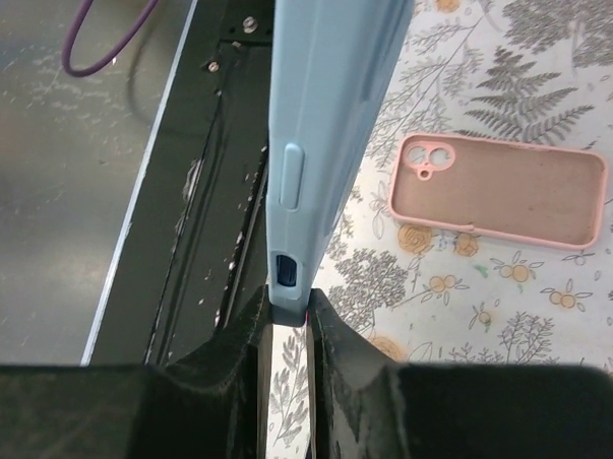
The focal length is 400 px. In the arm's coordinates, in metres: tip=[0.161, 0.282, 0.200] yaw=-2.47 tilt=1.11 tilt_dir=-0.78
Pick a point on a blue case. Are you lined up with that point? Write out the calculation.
Blue case: at (335, 48)
Spot straight below the gripper: (342, 320)
Gap right in the picture ≈ 0.030 m
Gap up in the picture ≈ 0.027 m
Picture right, in the arm's axes = (cos(yaw), sin(yaw)) = (cos(-2.47), sin(-2.47)) = (-0.783, -0.622)
Picture up, in the arm's axes = (-sin(yaw), cos(yaw)) = (0.622, -0.783)
Move = gap right × picture right + gap up × picture up = 0.030 × (-0.783, -0.622) + 0.027 × (0.622, -0.783) = (-0.007, -0.040) m
Goal = tip + move = (0.161, 0.282) + (-0.007, -0.040) = (0.154, 0.242) m
Distance to move = √((-0.007)² + (-0.040)²) = 0.041 m
Lined up (within 0.02 m)? 0.041 ≥ 0.02, so no
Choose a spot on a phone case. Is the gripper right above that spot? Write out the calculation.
Phone case: at (528, 193)
Spot straight below the gripper: (342, 320)
Gap right in the picture ≈ 0.147 m
Gap up in the picture ≈ 0.094 m
Picture right, in the arm's axes = (cos(yaw), sin(yaw)) = (cos(-2.47), sin(-2.47)) = (-0.783, -0.622)
Picture up, in the arm's axes = (-sin(yaw), cos(yaw)) = (0.622, -0.783)
Move = gap right × picture right + gap up × picture up = 0.147 × (-0.783, -0.622) + 0.094 × (0.622, -0.783) = (-0.057, -0.165) m
Goal = tip + move = (0.161, 0.282) + (-0.057, -0.165) = (0.104, 0.117) m
Distance to move = √((-0.057)² + (-0.165)²) = 0.175 m
Lined up (within 0.02 m)? 0.175 ≥ 0.02, so no
